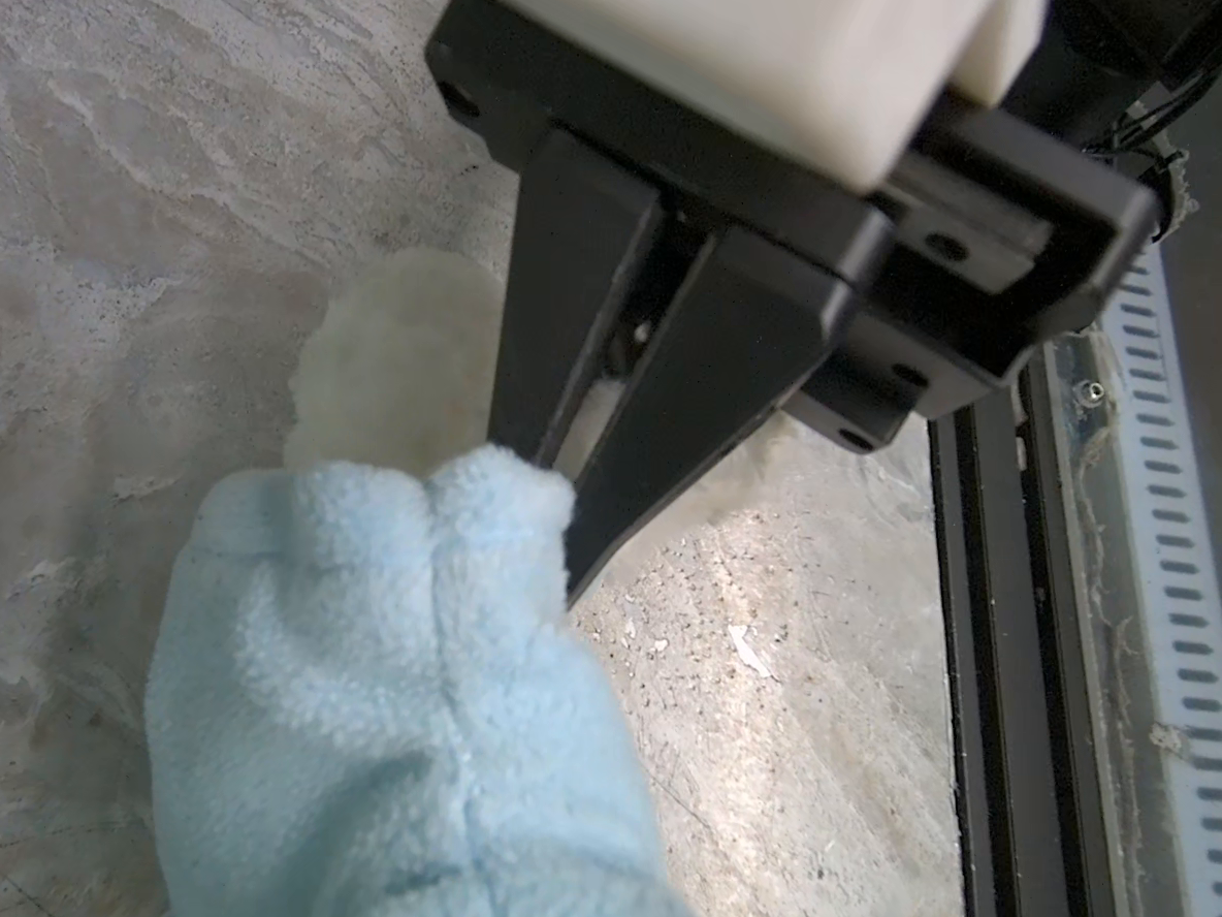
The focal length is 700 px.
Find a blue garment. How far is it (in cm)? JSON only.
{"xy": [410, 842], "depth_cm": 8.1}
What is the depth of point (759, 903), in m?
0.250
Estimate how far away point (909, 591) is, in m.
0.290
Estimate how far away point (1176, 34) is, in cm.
24.3
